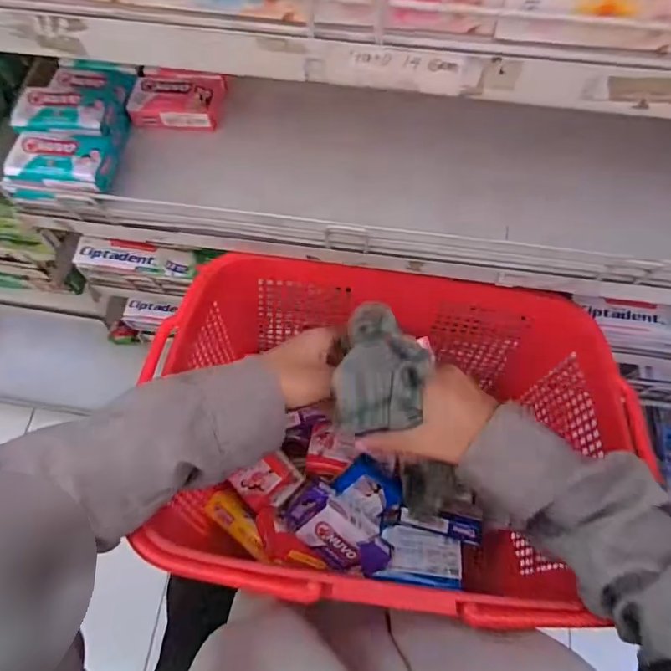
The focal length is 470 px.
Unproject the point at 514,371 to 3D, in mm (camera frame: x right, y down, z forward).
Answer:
(200, 41, 526)

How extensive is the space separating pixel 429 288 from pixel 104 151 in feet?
1.064

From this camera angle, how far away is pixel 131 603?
807 mm

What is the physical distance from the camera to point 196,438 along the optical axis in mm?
302

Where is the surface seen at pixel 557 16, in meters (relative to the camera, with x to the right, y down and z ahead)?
(0.106, -0.152, 0.225)

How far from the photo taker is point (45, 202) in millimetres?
423

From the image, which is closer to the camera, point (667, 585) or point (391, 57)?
point (391, 57)

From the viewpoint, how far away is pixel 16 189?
16.62 inches

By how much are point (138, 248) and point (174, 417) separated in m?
0.317

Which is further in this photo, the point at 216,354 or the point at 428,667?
the point at 216,354

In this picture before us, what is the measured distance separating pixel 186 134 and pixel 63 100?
10.7 cm

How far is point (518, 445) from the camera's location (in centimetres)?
34.3

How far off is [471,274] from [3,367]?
1027 mm

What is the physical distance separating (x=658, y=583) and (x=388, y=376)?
208mm

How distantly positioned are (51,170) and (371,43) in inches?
12.10

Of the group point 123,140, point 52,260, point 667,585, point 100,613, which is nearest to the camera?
point 667,585

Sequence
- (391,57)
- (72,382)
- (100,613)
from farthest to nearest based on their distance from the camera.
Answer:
(72,382) > (100,613) > (391,57)

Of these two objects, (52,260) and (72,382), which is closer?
(52,260)

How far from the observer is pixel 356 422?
34.1cm

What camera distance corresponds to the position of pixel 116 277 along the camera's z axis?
1.794 feet

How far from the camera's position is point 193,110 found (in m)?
0.463

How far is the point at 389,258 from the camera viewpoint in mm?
432

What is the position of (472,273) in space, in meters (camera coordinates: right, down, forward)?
(0.124, -0.057, 0.428)
